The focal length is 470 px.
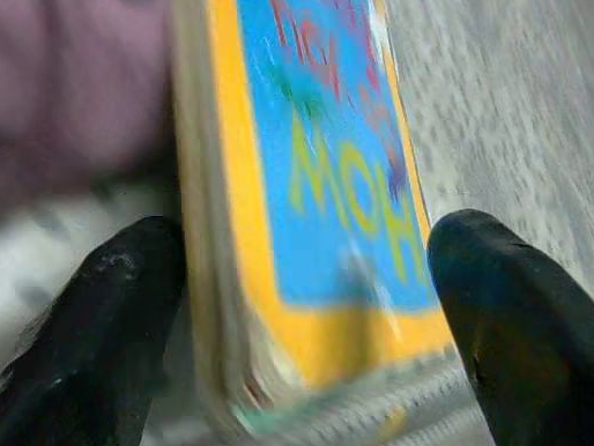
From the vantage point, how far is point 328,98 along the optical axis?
13.2 cm

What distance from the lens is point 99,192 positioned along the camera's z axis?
10.1 centimetres

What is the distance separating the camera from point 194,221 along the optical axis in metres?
0.085

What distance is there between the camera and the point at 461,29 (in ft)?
0.979

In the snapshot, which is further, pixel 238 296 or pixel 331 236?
pixel 331 236

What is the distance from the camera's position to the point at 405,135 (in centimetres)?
18.1

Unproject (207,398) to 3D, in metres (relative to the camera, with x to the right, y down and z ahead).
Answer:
(-0.015, 0.030, 0.080)

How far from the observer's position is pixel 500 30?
0.350 m

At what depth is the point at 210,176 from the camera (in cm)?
8.6

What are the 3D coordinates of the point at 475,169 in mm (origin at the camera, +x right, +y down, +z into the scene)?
(99, -30, 266)

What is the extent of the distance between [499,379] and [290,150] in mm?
61

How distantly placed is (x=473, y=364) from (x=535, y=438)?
0.018 metres

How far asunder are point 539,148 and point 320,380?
1.028 ft

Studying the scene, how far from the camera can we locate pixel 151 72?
9.1cm

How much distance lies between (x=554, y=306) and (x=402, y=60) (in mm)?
199

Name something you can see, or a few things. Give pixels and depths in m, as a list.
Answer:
- book [319,165]: 0.118 m

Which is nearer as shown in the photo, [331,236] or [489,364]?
[489,364]

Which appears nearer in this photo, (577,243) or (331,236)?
(331,236)
